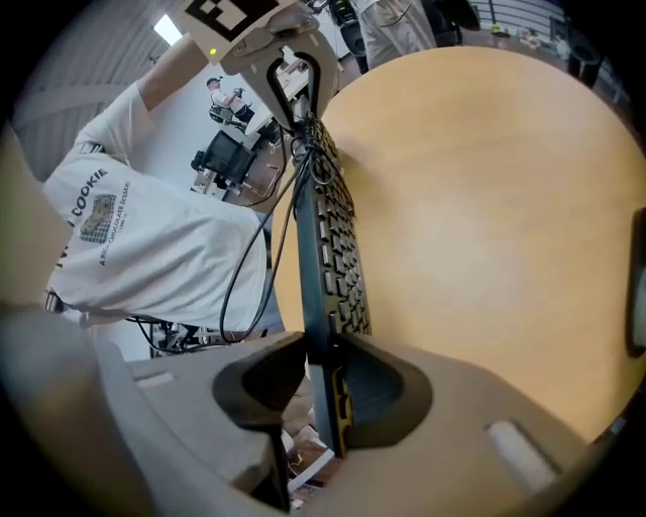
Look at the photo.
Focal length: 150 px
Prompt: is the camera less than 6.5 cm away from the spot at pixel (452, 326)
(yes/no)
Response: No.

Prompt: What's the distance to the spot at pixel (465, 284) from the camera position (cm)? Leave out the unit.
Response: 13.5

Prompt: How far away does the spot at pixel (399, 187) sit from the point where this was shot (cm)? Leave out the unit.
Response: 20.2

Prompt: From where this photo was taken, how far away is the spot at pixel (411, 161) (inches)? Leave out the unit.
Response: 7.7

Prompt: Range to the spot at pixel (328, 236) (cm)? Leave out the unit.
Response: 12.3

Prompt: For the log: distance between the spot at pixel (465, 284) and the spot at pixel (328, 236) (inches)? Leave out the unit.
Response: 6.4

